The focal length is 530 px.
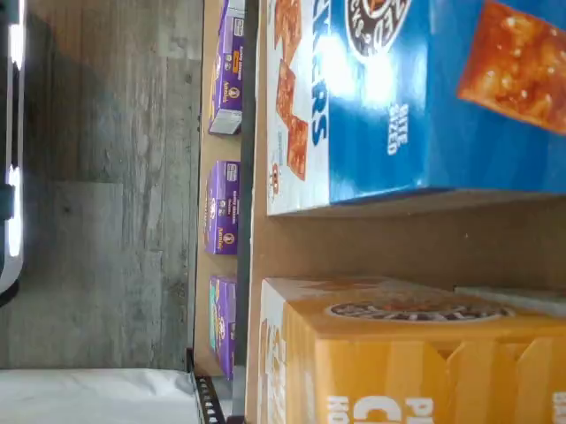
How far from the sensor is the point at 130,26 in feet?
3.362

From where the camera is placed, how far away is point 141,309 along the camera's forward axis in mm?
1011

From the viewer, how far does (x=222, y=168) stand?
2.570 feet

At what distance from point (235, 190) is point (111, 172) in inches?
13.50

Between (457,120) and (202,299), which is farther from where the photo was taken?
(202,299)

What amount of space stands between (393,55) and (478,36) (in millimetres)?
28

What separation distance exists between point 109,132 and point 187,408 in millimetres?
522

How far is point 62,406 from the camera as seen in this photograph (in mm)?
895

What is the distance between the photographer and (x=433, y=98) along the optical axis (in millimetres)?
127

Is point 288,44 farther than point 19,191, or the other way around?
point 19,191

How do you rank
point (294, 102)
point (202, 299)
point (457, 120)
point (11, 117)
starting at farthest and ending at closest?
point (202, 299)
point (11, 117)
point (294, 102)
point (457, 120)

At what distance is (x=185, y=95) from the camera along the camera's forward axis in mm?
1042

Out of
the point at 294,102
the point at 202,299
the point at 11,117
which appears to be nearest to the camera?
the point at 294,102

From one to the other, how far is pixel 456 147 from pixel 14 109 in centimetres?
71.0

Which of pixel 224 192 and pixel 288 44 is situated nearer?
pixel 288 44

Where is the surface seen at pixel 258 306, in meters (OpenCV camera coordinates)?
(-0.020, 0.052, 0.329)

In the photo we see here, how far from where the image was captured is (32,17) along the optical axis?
985 millimetres

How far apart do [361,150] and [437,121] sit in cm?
4.5

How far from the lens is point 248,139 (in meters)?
0.374

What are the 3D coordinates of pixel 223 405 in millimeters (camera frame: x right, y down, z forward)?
(-117, 319, 928)

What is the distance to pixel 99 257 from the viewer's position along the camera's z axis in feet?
3.272

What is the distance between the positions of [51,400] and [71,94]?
546mm

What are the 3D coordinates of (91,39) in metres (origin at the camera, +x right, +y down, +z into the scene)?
(-0.374, -0.342, 1.008)
